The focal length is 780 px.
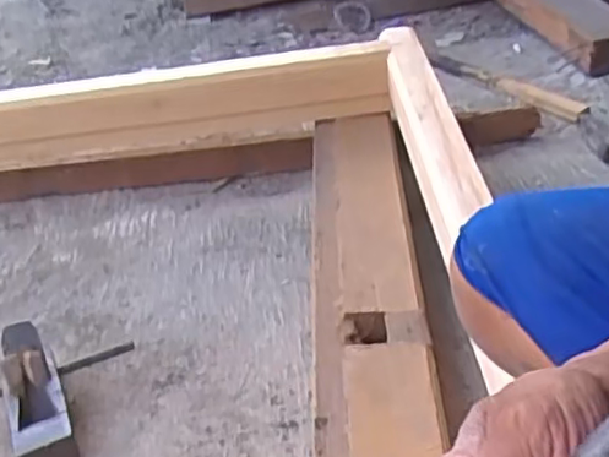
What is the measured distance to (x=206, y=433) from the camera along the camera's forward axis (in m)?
0.829

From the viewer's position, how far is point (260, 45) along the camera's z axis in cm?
201.5

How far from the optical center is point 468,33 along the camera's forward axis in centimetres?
195.0

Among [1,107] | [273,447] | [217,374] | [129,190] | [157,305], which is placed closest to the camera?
[273,447]

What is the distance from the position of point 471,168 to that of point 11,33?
1560 mm

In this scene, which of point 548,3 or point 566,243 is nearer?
point 566,243

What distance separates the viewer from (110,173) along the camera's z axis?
1321mm

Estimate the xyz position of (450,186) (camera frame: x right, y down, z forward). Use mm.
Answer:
(161, -46, 875)

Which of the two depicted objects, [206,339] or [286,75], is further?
[286,75]

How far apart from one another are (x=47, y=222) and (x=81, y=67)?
0.710 metres

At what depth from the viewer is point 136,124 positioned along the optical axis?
1.235 metres

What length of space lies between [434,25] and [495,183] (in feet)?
3.143

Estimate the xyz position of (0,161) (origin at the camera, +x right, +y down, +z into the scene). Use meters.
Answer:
(-0.505, -0.112, 1.268)

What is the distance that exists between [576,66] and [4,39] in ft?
4.564

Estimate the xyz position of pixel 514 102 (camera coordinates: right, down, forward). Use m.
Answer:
(0.388, -0.235, 1.473)

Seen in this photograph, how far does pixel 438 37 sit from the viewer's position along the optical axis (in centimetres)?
193.7

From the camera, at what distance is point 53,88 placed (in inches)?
47.12

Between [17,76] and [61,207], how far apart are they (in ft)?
2.246

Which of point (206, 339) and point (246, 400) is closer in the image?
point (246, 400)

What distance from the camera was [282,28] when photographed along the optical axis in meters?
2.036

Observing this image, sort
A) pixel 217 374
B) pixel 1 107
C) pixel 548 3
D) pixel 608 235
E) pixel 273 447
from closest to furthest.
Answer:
1. pixel 608 235
2. pixel 273 447
3. pixel 217 374
4. pixel 1 107
5. pixel 548 3

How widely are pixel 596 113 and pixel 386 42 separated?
0.415 meters

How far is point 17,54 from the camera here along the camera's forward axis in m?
1.889
